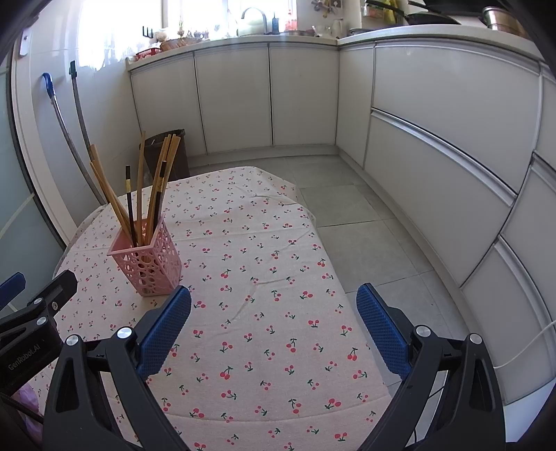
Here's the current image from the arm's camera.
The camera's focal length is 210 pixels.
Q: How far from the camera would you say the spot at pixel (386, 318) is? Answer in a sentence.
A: The distance from the camera to the spot at pixel (386, 318) is 0.077 metres.
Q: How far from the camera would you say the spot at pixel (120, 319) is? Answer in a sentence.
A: The distance from the camera to the spot at pixel (120, 319) is 0.247 metres.
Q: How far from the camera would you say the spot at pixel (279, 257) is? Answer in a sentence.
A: The distance from the camera to the spot at pixel (279, 257) is 0.343 metres.
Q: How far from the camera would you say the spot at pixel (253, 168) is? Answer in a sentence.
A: The distance from the camera to the spot at pixel (253, 168) is 0.582 metres.
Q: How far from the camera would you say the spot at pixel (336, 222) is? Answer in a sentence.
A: The distance from the camera to the spot at pixel (336, 222) is 0.809 metres.
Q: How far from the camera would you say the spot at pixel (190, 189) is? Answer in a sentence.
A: The distance from the camera to the spot at pixel (190, 189) is 0.518 metres.
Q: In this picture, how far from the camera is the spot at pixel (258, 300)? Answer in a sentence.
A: The spot at pixel (258, 300) sits 0.283 metres from the camera.
